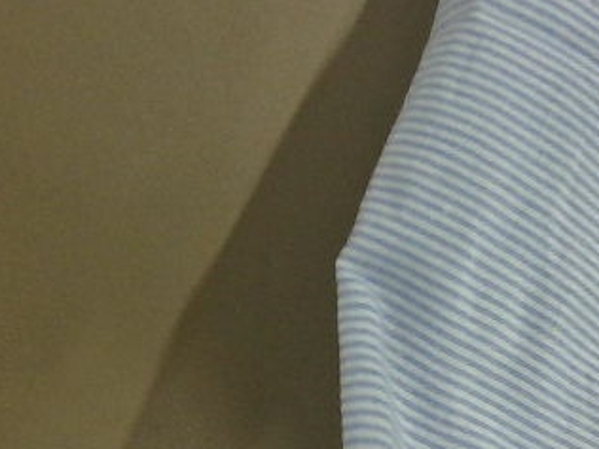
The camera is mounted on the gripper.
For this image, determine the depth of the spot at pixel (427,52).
211 millimeters

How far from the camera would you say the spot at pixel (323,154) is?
208 millimeters

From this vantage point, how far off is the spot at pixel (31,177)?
188 millimeters

